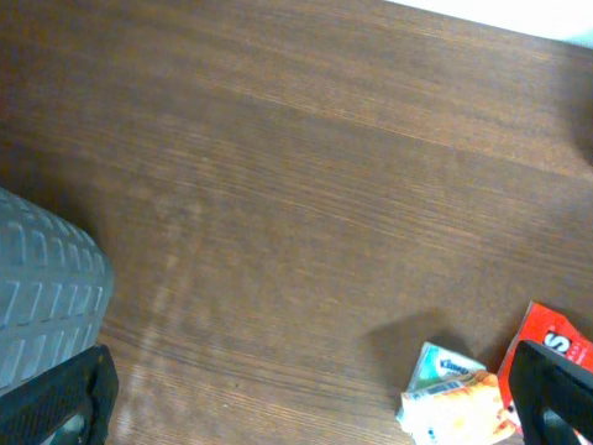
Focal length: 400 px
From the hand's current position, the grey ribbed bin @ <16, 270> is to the left.
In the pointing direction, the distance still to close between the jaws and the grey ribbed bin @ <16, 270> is 12.0 centimeters.
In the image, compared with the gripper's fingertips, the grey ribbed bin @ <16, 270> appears higher.
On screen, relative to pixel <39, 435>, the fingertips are higher.
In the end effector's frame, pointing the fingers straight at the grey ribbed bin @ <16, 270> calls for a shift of 17.0 centimeters left and 5.1 centimeters down.
